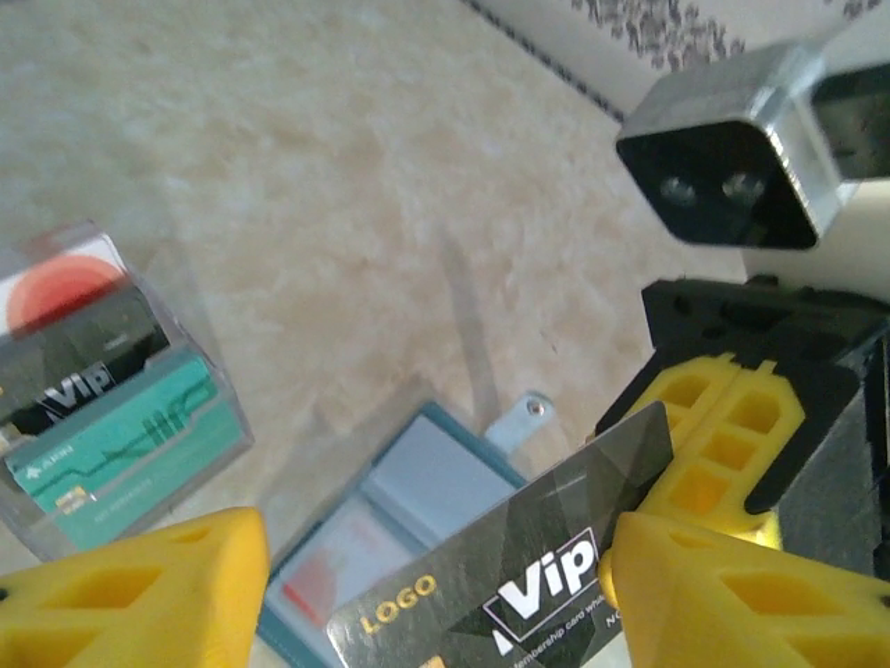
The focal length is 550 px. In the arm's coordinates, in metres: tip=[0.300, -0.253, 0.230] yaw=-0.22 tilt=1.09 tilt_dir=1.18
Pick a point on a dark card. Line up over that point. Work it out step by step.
Dark card: at (515, 592)
Going straight down, the gripper lands at: (423, 551)
Error right in the picture ~ 0.022 m
Error up in the picture ~ -0.004 m
Picture right, in the arm's axes = (cos(yaw), sin(yaw)) = (cos(-0.22), sin(-0.22)) = (0.976, -0.218)
Picture up, in the arm's axes = (-sin(yaw), cos(yaw)) = (0.218, 0.976)
Move = error right * picture right + error up * picture up = 0.022 * (0.976, -0.218) + (-0.004) * (0.218, 0.976) = (0.021, -0.009) m
New position = tip + move = (0.300, -0.253) + (0.021, -0.009) = (0.321, -0.262) m
Length of the move = sqrt(0.021**2 + (-0.009)**2) = 0.023 m
Lined up already (within 0.02 m)? 0.023 >= 0.02, so no
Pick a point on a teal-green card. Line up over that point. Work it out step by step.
Teal-green card: at (125, 452)
Going straight down, the gripper lands at: (423, 551)
Error right in the picture ~ -0.092 m
Error up in the picture ~ 0.073 m
Picture right, in the arm's axes = (cos(yaw), sin(yaw)) = (cos(-0.22), sin(-0.22)) = (0.976, -0.218)
Picture up, in the arm's axes = (-sin(yaw), cos(yaw)) = (0.218, 0.976)
Move = error right * picture right + error up * picture up = -0.092 * (0.976, -0.218) + 0.073 * (0.218, 0.976) = (-0.074, 0.091) m
New position = tip + move = (0.300, -0.253) + (-0.074, 0.091) = (0.226, -0.162) m
Length of the move = sqrt((-0.074)**2 + 0.091**2) = 0.117 m
Lined up already (within 0.02 m)? 0.117 >= 0.02, so no
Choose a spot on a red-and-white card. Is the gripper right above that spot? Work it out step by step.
Red-and-white card: at (63, 284)
Going straight down, the gripper lands at: (423, 551)
Error right in the picture ~ -0.133 m
Error up in the picture ~ 0.134 m
Picture right, in the arm's axes = (cos(yaw), sin(yaw)) = (cos(-0.22), sin(-0.22)) = (0.976, -0.218)
Picture up, in the arm's axes = (-sin(yaw), cos(yaw)) = (0.218, 0.976)
Move = error right * picture right + error up * picture up = -0.133 * (0.976, -0.218) + 0.134 * (0.218, 0.976) = (-0.101, 0.160) m
New position = tip + move = (0.300, -0.253) + (-0.101, 0.160) = (0.199, -0.093) m
Length of the move = sqrt((-0.101)**2 + 0.160**2) = 0.189 m
Lined up (within 0.02 m)? 0.189 >= 0.02, so no
